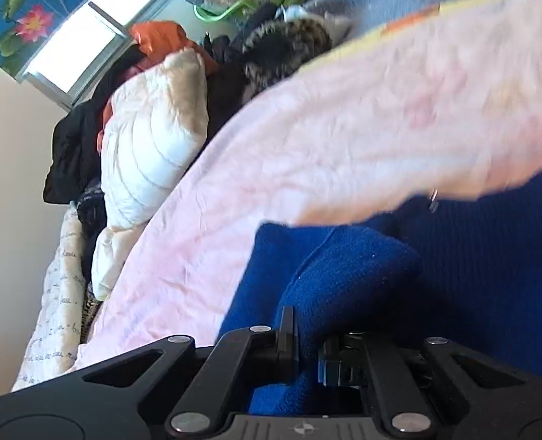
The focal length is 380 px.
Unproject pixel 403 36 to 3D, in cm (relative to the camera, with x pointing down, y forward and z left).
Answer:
(-19.6, 34.6, -13.7)

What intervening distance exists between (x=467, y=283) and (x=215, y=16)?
2.010 metres

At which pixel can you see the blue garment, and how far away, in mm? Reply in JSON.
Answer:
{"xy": [509, 281], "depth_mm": 144}

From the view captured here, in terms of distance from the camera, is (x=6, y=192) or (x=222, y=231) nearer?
(x=222, y=231)

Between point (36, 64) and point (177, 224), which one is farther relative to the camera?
point (36, 64)

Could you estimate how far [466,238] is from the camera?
171 millimetres

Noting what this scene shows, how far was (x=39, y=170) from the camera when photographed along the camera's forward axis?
1741 mm

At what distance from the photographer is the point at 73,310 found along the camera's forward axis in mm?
786

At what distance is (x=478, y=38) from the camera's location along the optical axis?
25.6 cm

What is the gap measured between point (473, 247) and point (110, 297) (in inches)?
25.59

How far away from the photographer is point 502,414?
0.051 meters

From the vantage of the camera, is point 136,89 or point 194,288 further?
point 136,89

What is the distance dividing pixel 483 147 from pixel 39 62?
2207 millimetres

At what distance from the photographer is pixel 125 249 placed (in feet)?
2.234

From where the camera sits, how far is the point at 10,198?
166.0cm

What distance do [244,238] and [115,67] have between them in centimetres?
68.0

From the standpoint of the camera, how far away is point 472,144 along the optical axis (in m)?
0.212

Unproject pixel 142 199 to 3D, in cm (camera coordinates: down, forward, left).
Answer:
(-3.6, 64.0, 22.8)

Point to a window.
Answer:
(96, 34)

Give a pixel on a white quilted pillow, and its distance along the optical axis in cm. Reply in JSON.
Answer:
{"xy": [151, 140], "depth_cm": 58.3}
